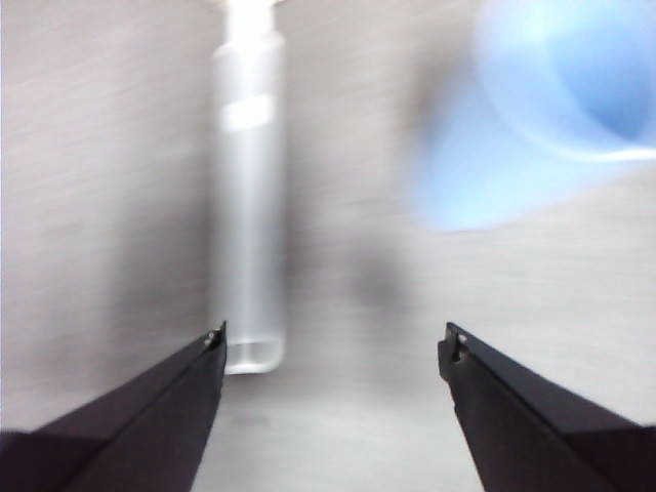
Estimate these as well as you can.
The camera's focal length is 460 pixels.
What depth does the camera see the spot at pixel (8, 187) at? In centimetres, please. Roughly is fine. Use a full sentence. From the viewpoint of this photo, the spot at pixel (8, 187) is 22 centimetres away.
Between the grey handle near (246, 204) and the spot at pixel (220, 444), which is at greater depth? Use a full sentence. In this photo, of the grey handle near (246, 204) and the spot at pixel (220, 444), the more distant one is the grey handle near (246, 204).
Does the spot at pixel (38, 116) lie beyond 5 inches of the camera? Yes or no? yes
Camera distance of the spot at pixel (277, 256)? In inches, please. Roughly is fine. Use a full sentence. The depth of the spot at pixel (277, 256) is 9 inches.
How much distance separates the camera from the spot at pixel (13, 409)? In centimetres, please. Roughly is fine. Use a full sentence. The camera is separated from the spot at pixel (13, 409) by 19 centimetres.
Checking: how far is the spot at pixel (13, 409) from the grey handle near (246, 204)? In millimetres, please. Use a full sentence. The grey handle near (246, 204) lies at a distance from the spot at pixel (13, 409) of about 132 millimetres.
